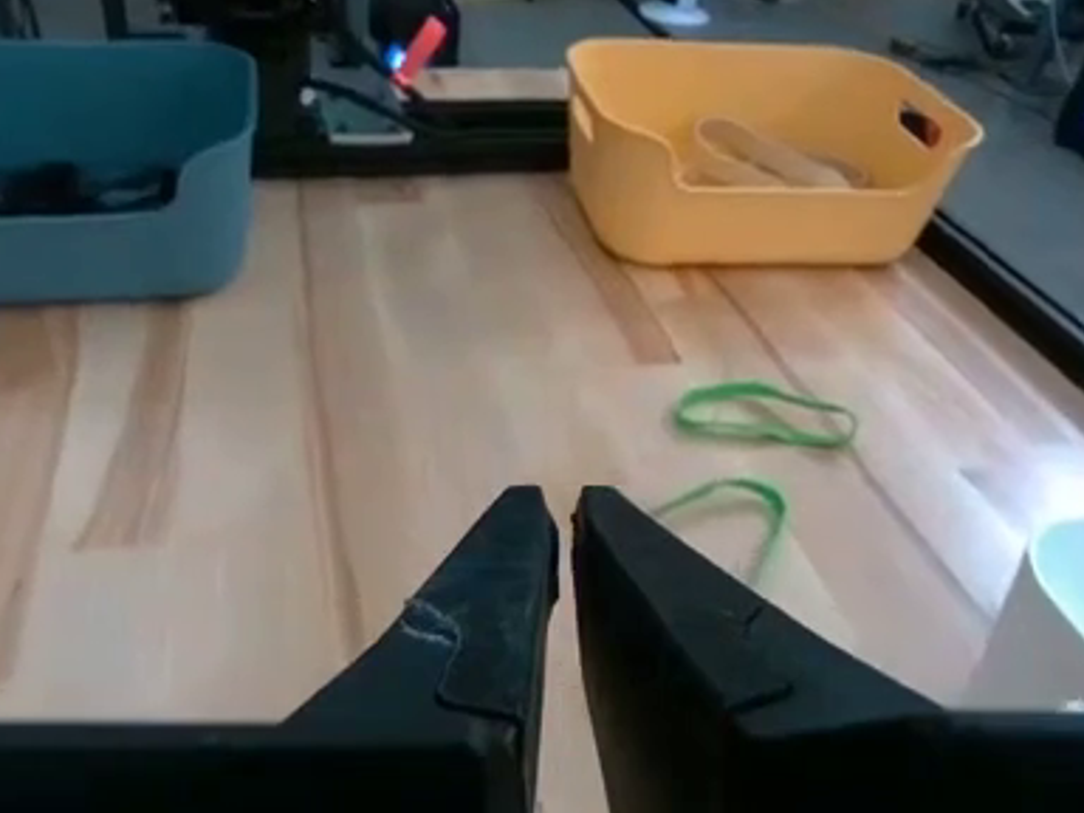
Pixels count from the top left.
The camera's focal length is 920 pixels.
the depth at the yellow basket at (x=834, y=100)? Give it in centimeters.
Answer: Around 56.0 centimeters
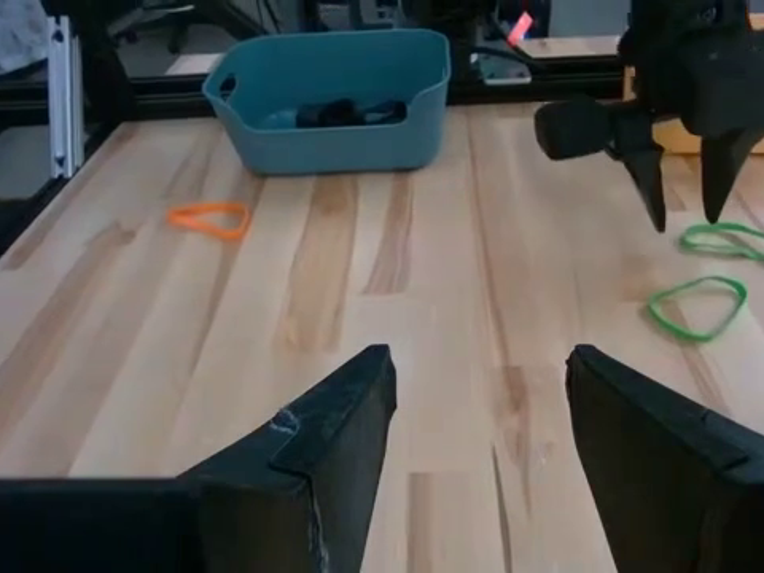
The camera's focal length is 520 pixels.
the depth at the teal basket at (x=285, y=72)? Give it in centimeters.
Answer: Around 51.6 centimeters
